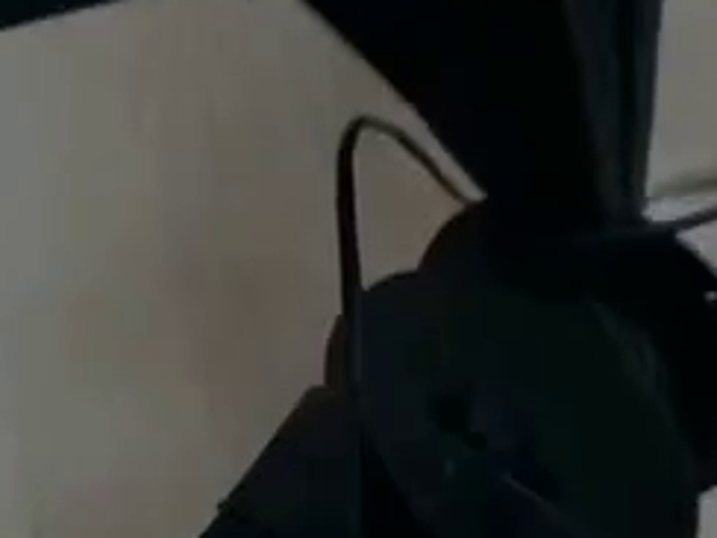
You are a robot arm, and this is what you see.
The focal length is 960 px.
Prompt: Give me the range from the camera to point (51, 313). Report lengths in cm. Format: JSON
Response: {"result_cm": 20.5}

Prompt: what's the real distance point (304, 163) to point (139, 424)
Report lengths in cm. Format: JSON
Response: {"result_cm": 7.2}

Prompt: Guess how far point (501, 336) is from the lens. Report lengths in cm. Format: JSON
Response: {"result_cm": 15.3}

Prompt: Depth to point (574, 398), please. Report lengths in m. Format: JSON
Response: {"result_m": 0.150}

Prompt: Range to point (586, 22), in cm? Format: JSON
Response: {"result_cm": 13.9}

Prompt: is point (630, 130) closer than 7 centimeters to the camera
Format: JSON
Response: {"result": false}

